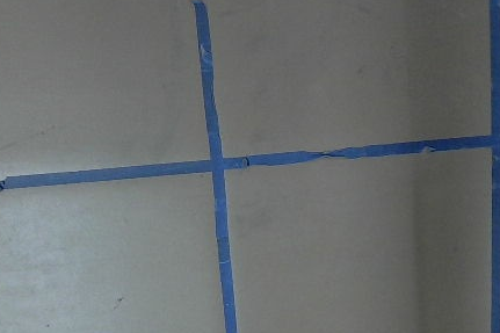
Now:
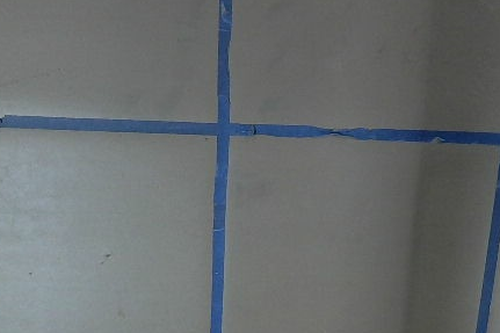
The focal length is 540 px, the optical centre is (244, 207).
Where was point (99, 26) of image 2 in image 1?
[86, 81]
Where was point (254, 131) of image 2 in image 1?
[247, 163]
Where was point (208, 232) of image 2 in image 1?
[214, 266]
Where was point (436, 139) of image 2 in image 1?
[426, 149]
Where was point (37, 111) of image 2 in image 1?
[37, 170]
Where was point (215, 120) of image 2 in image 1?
[208, 157]
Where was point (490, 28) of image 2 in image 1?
[464, 35]
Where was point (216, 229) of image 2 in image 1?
[222, 261]
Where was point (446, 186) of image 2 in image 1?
[441, 193]
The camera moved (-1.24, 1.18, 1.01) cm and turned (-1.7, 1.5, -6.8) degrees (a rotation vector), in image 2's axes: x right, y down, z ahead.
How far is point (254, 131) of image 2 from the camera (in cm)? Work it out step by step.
Same point in image 1: (247, 163)
Lens distortion: small
With the camera's turn undone = (247, 163) rotated by (1.7, -1.5, 6.8) degrees = (239, 147)
Parallax in y = 147 - 131 = 16 px
Pixels from centre = 147 - 207 = -60 px
Depth = (focal length * move down - pixels from centre * move ahead) / parallax = (540 * 1.18 - (-60) * 1.01) / 16 = (637.2 - (-60.6)) / 16 = 697.8 / 16 = 43.6 cm
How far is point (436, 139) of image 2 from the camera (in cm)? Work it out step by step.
Same point in image 1: (426, 149)
Lens distortion: small
With the camera's turn undone = (426, 149) rotated by (1.7, -1.5, 6.8) degrees = (417, 154)
Parallax in x = 417 - 436 = -19 px
Pixels from centre = 417 - 244 = 173 px
Depth = (focal length * move right - pixels from centre * move ahead) / parallax = (540 * (-1.24) - 173 * 1.01) / (-19) = (-669.6 - 174.73) / (-19) = -844.33 / (-19) = 44.4 cm
